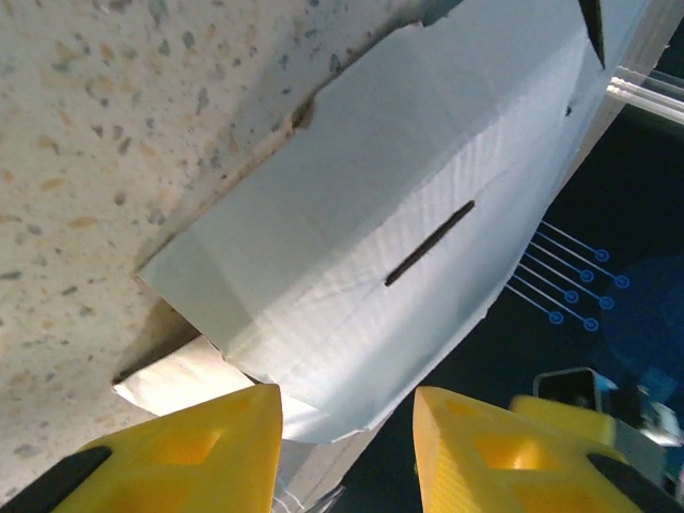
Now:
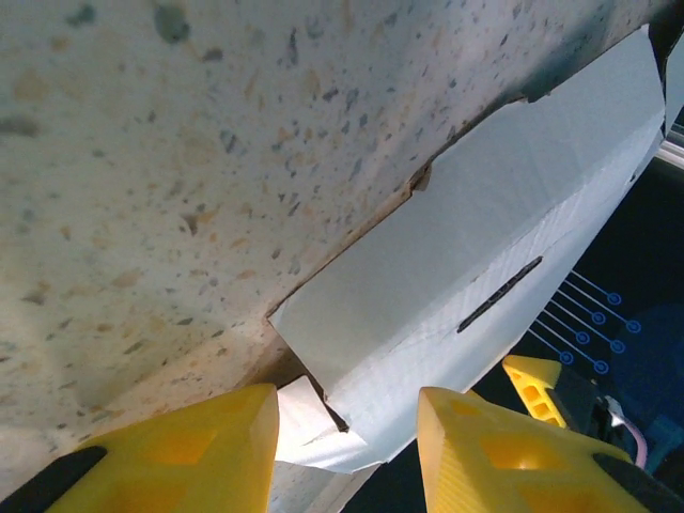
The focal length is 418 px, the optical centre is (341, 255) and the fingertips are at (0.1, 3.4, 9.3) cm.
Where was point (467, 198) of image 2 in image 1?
[363, 135]
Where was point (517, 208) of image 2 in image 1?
[423, 145]
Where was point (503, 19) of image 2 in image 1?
out of view
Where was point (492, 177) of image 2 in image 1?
[387, 110]
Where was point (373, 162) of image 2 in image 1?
[226, 94]
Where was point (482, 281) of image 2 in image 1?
[397, 227]
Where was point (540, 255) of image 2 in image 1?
[471, 199]
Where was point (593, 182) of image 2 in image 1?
[512, 113]
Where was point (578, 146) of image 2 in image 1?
[488, 74]
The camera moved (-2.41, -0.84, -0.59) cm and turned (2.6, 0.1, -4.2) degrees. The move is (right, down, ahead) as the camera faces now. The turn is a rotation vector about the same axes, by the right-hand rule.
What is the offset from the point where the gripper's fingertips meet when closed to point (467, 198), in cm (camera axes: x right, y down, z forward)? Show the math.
In image 1: (363, 135)
Lens distortion: small
With the camera's turn undone = (363, 135) rotated by (-2.6, -0.1, 4.2) degrees = (370, 157)
Parallax in x = 370 - 467 = -97 px
Pixels from centre = 370 - 341 = 29 px
Depth = (focal length * move right - pixels from centre * move ahead) / parallax = (418 * (-2.41) - 29 * (-0.59)) / (-97) = (-1007.38 - (-17.11)) / (-97) = -990.27 / (-97) = 10.2 cm
Right of the camera = (x - centre x) * depth / focal length = (467 - 341) * 10.2 / 418 = 3.1 cm
Down from the camera = (y - centre y) * depth / focal length = (198 - 255) * 10.2 / 418 = -1.4 cm
From the fingertips = (right, down, depth) - fingertips = (3.1, -1.4, 10.2) - (0.1, 3.4, 9.3) = (3.0, -4.8, 0.9) cm
Between the fingers? no
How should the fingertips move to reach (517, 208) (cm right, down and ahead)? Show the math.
In image 1: (423, 145)
Lens distortion: small
With the camera's turn undone = (423, 145) rotated by (-2.6, -0.1, 4.2) degrees = (428, 171)
Parallax in x = 428 - 517 = -89 px
Pixels from centre = 428 - 341 = 87 px
Depth = (focal length * move right - pixels from centre * move ahead) / parallax = (418 * (-2.41) - 87 * (-0.59)) / (-89) = (-1007.38 - (-51.33)) / (-89) = -956.05 / (-89) = 10.7 cm
Right of the camera = (x - centre x) * depth / focal length = (517 - 341) * 10.7 / 418 = 4.5 cm
Down from the camera = (y - centre y) * depth / focal length = (208 - 255) * 10.7 / 418 = -1.2 cm
From the fingertips = (right, down, depth) - fingertips = (4.5, -1.2, 10.7) - (0.1, 3.4, 9.3) = (4.4, -4.6, 1.4) cm
Between the fingers? no
